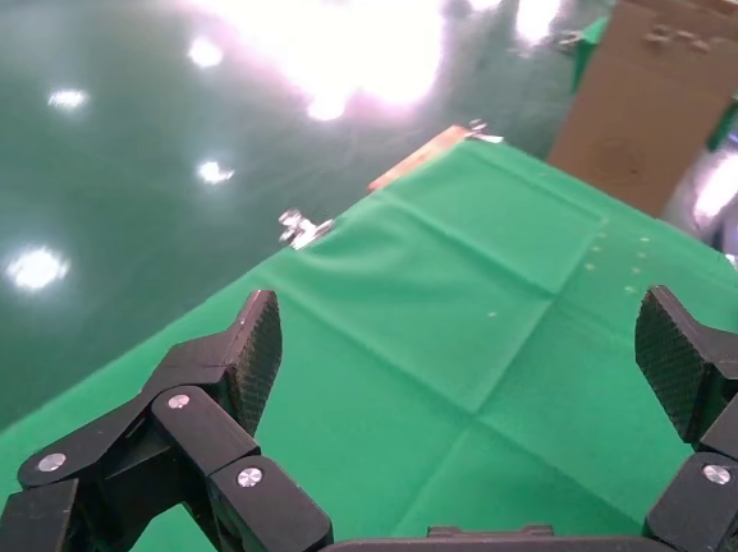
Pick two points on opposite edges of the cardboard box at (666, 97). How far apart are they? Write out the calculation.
Physical size ≈ 41.4 cm
Edge pixels: (591, 60), (717, 123)
Apparent size = √((717 - 591)² + (123 - 60)²) = 141 px
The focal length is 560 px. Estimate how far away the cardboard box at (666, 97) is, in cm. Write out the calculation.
Depth = focal length · physical size / apparent size = 560 · 41.4 / 141 = 164.4 cm
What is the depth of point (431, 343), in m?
0.709
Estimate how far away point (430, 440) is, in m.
0.607
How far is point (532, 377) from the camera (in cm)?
71.0
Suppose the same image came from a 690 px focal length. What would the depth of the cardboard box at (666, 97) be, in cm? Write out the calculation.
Depth = focal length · physical size / apparent size = 690 · 41.4 / 141 = 202.6 cm
